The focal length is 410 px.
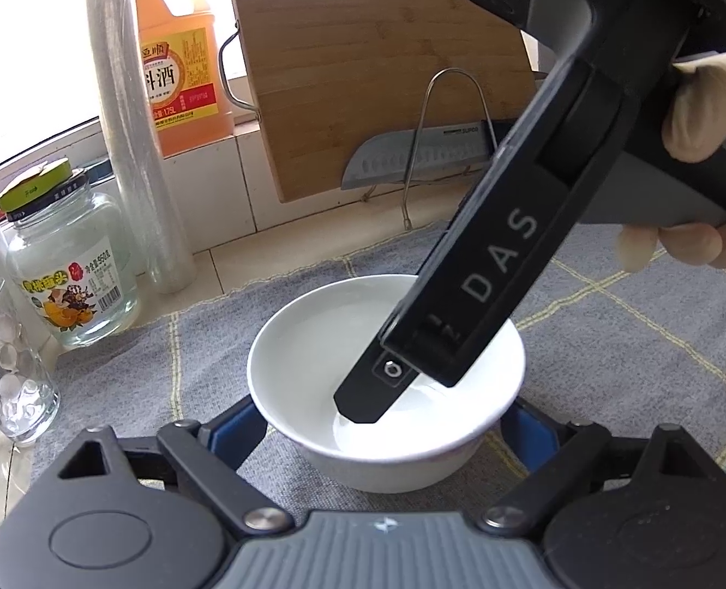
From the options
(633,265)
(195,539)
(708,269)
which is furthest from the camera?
(708,269)

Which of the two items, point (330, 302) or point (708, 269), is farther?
point (708, 269)

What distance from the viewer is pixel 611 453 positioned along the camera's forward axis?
85mm

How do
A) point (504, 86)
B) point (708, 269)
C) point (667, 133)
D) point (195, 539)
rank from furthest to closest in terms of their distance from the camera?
point (504, 86) > point (708, 269) > point (667, 133) > point (195, 539)

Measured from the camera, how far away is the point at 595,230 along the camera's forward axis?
1.144 ft

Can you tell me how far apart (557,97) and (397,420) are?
14.6 centimetres

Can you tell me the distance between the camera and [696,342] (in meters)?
0.208

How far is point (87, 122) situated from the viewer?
0.394 metres

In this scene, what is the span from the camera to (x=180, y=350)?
269 millimetres

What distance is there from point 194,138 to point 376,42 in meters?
0.201

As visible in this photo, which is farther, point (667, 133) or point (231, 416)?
point (231, 416)

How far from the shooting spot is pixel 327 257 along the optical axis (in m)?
0.358

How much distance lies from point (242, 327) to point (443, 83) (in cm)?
31.0

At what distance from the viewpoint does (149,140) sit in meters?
0.289

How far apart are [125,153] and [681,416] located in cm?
42.6

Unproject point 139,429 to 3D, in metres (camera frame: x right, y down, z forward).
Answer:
(-0.134, 0.079, 0.207)

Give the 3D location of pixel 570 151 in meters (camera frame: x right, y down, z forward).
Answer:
(0.040, -0.028, 0.068)

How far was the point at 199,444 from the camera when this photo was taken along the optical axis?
88mm

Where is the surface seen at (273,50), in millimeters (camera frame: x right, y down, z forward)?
(-81, -212, 303)

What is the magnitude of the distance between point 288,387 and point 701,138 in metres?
0.169

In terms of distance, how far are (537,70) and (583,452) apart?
594 mm

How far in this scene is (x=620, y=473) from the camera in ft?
0.277

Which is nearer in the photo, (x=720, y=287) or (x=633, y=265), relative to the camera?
(x=633, y=265)
